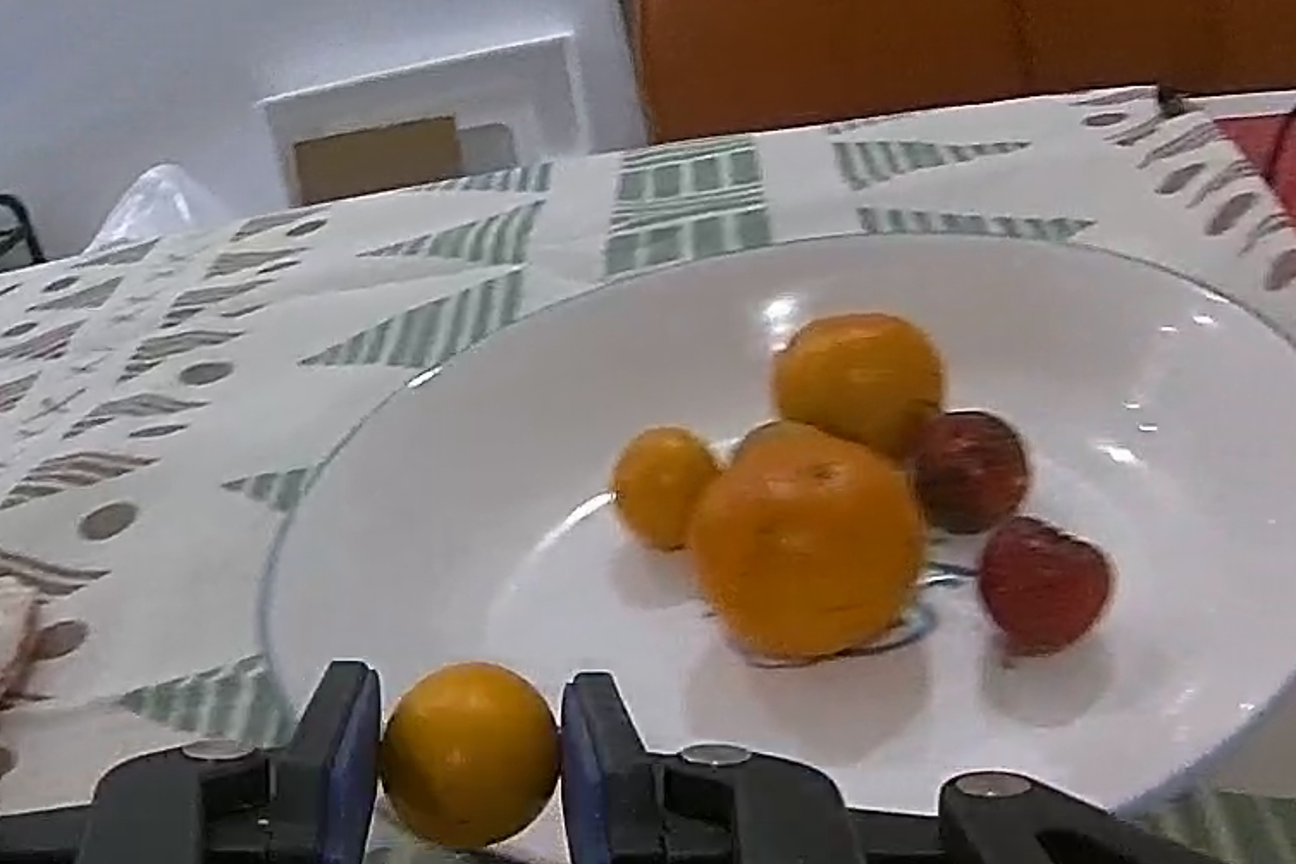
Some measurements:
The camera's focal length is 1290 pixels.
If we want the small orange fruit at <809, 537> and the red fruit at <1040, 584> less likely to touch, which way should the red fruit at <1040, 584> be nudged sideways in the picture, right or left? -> right
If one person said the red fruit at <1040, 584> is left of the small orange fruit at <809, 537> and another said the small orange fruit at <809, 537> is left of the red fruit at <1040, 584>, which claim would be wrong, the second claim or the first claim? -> the first claim
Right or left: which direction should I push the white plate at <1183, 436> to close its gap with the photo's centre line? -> left
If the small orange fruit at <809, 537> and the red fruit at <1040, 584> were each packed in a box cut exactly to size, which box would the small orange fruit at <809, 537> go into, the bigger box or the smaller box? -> the bigger box
